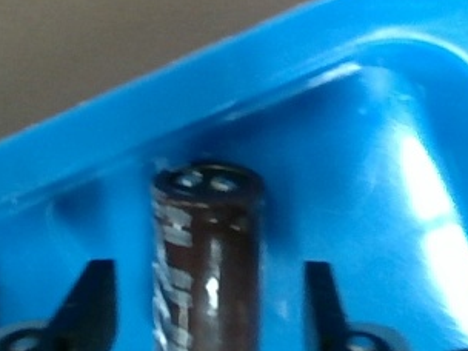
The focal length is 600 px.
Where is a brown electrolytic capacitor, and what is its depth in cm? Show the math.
Position in the image: (207, 290)
Edge pixels: (154, 287), (257, 287)
Apparent size = 257 − 154 = 103 px
Actual size ≈ 2.7 cm
Depth = focal length × actual size / apparent size = 600 × 2.7 / 103 = 15.7 cm
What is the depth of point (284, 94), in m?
0.16
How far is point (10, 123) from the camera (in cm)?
17.3
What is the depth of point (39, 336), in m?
0.12
